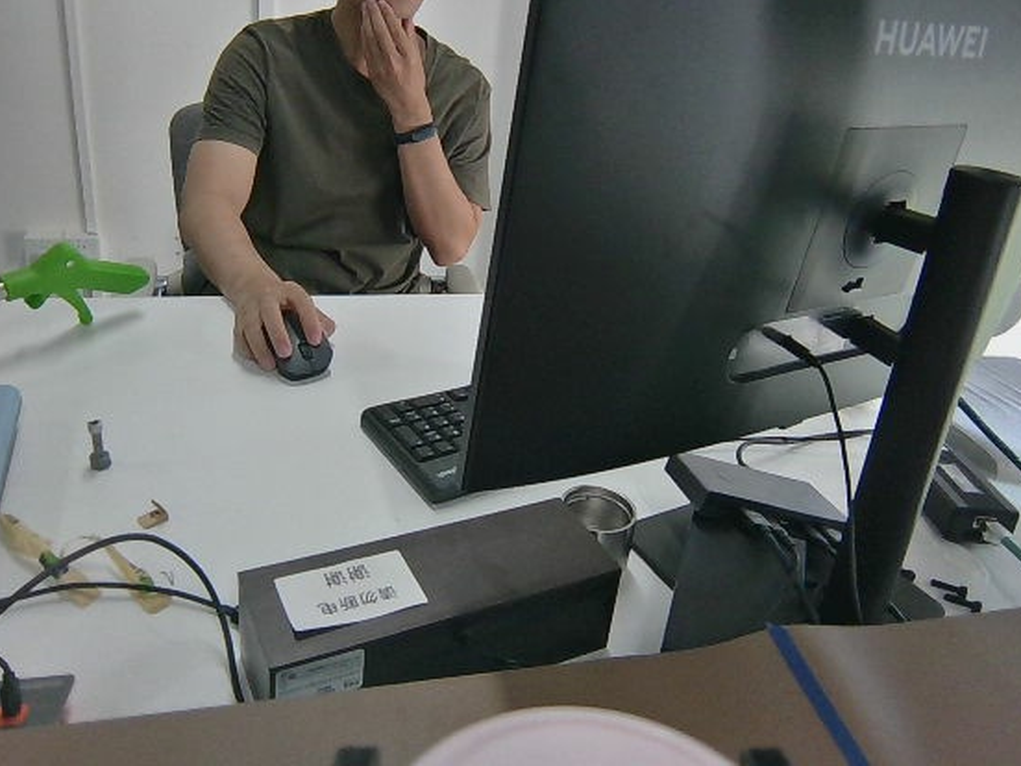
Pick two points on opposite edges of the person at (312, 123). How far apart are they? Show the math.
True span: about 45.2 cm
Opposite edges: (193, 123), (489, 123)
Apparent span = 489 - 193 = 296 px
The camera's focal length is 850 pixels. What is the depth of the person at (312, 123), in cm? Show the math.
Depth = focal length * true span / apparent span = 850 * 45.2 / 296 = 129.8 cm
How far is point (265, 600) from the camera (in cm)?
49.6
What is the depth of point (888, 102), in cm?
49.4
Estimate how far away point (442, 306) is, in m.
1.058
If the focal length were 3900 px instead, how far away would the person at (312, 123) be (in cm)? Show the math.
Depth = focal length * true span / apparent span = 3900 * 45.2 / 296 = 595.5 cm
